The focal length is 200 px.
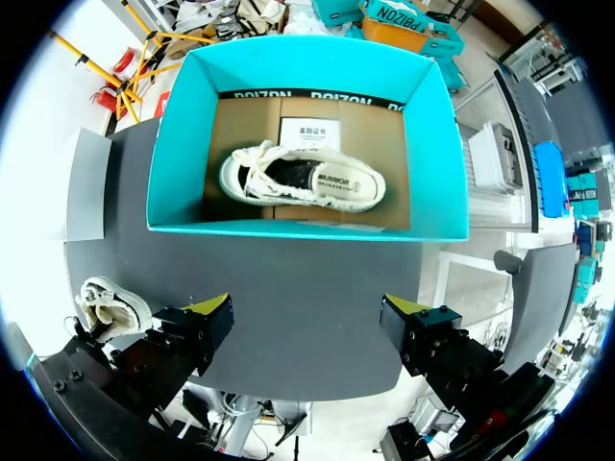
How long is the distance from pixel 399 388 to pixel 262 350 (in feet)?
4.948

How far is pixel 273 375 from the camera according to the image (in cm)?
35.2

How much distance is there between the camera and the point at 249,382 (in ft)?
1.153

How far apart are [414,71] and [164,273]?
615mm

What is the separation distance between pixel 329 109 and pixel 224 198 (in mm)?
259

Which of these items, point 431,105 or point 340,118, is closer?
point 431,105

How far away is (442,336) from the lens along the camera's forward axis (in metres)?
0.060

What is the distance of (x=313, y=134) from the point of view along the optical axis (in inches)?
13.53

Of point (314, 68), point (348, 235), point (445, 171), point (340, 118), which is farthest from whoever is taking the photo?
point (340, 118)

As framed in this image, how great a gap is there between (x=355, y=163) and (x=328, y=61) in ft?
0.587

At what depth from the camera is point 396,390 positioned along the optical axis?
109.8cm

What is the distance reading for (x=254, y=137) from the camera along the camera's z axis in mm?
343

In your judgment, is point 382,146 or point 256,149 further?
point 382,146

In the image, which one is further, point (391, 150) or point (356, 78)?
point (391, 150)

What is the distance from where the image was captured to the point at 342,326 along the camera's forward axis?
13.82 inches

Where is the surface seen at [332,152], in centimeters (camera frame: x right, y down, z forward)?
(3.3, -10.0, 25.7)

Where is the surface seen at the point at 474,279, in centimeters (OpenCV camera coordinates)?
(89.8, 27.7, 79.0)

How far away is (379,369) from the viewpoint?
353 millimetres

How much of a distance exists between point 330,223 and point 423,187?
0.172m

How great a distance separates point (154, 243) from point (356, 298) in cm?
43.3

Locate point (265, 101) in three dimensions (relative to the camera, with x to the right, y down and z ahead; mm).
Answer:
(-82, -250, 341)

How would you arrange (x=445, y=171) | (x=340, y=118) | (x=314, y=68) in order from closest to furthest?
(x=445, y=171), (x=314, y=68), (x=340, y=118)

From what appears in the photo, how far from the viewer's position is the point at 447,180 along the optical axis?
0.234 meters
